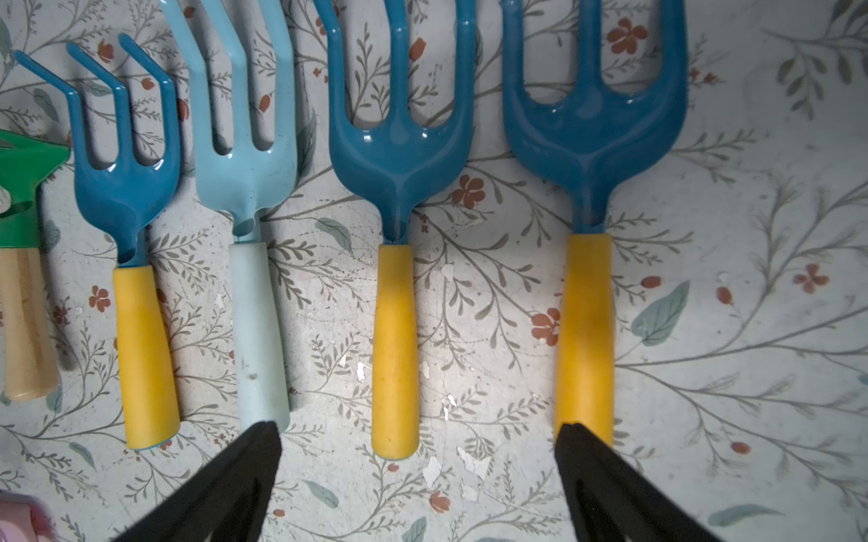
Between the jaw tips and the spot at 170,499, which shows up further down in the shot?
the spot at 170,499
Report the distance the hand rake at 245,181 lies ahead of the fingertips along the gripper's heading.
10.5 centimeters
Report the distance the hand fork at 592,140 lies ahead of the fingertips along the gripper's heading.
8.2 centimeters
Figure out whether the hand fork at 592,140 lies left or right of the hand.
right
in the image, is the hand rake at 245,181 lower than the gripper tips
no
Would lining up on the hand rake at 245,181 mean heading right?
no
